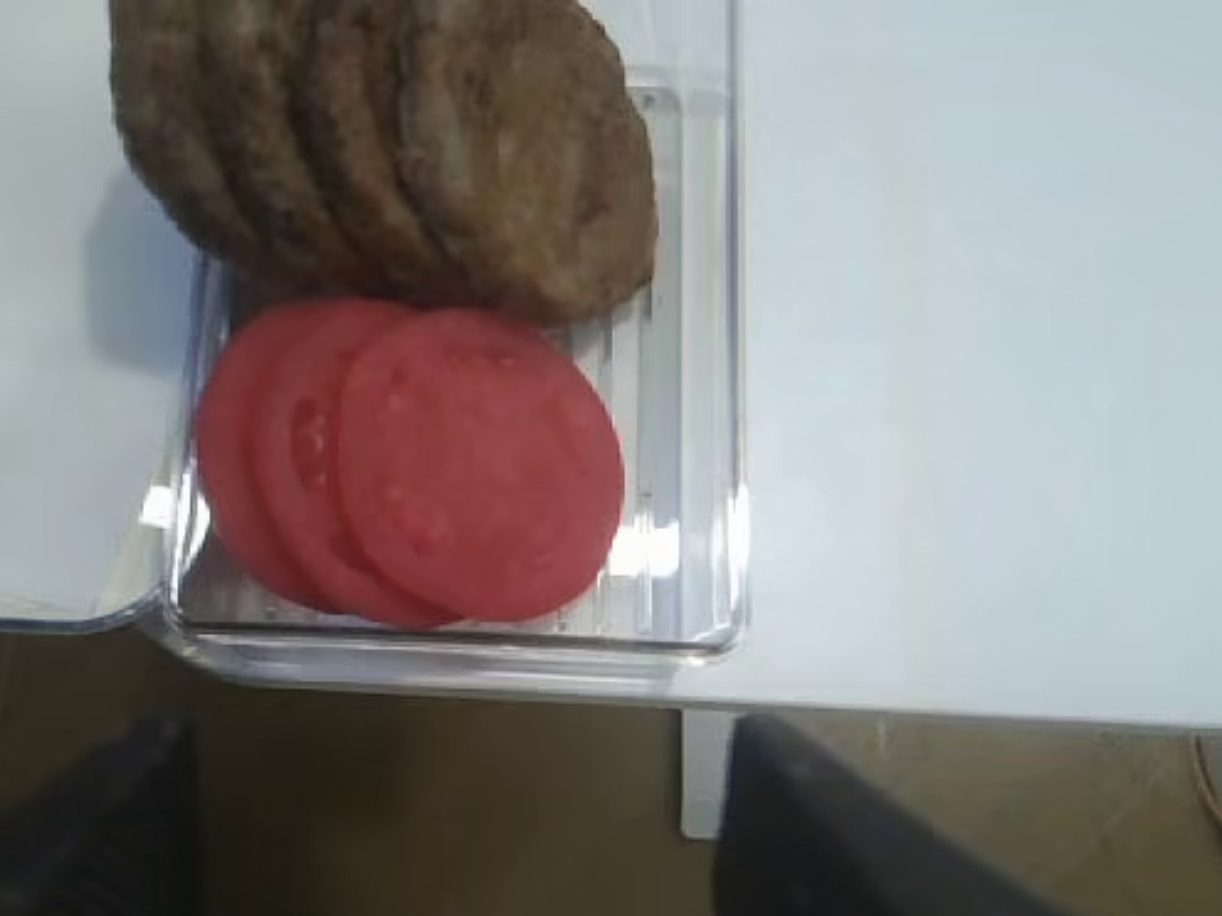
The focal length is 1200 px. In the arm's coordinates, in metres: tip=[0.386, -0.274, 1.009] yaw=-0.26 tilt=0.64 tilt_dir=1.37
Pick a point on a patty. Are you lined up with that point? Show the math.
Patty: at (522, 129)
Going straight down, the gripper lands at: (500, 863)
Gap right in the image ≈ 0.009 m
Gap up in the image ≈ 0.174 m
Image right, in the arm's axes = (cos(yaw), sin(yaw)) = (cos(-0.26), sin(-0.26)) = (0.966, -0.257)
Image up, in the arm's axes = (-sin(yaw), cos(yaw)) = (0.257, 0.966)
Move = gap right * image right + gap up * image up = 0.009 * (0.966, -0.257) + 0.174 * (0.257, 0.966) = (0.053, 0.166) m
Goal = tip + move = (0.386, -0.274) + (0.053, 0.166) = (0.439, -0.108) m
Distance to move = sqrt(0.053^2 + 0.166^2) = 0.174 m
Lined up (within 0.02 m)? 0.174 >= 0.02, so no
